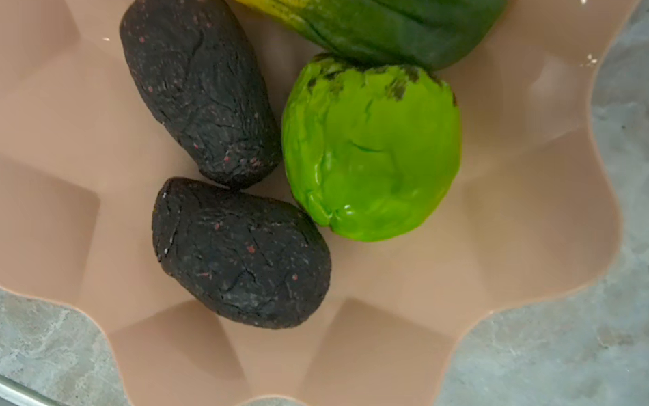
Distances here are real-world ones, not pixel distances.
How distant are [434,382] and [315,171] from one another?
9.3 cm

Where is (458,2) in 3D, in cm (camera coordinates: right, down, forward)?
(4.3, -6.4, 16.5)

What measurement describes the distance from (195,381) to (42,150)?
4.62 inches

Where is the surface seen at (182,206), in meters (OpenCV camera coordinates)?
(-0.058, 0.001, 0.179)

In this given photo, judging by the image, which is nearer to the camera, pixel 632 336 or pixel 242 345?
pixel 242 345

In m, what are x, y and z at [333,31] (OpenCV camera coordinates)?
(0.001, -0.060, 0.172)

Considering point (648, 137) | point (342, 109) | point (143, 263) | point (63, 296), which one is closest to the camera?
point (342, 109)

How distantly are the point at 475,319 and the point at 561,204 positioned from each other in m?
0.052

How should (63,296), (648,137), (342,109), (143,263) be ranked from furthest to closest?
(648,137) → (143,263) → (63,296) → (342,109)

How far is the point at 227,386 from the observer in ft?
0.662

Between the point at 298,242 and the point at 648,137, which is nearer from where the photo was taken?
the point at 298,242

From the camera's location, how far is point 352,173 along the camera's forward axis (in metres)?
0.163

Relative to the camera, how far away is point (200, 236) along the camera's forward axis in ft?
0.566

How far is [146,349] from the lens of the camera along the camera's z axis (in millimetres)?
198

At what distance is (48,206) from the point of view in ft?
0.609

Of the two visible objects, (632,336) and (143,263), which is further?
(632,336)

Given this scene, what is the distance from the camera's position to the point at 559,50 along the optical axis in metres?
0.178

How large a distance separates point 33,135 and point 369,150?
14.2 cm

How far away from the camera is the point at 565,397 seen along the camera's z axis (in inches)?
10.64

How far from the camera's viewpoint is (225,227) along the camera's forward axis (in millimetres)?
172

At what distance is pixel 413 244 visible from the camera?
0.706 feet

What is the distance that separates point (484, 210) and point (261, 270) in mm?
96

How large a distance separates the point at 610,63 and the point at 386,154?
13.3 cm
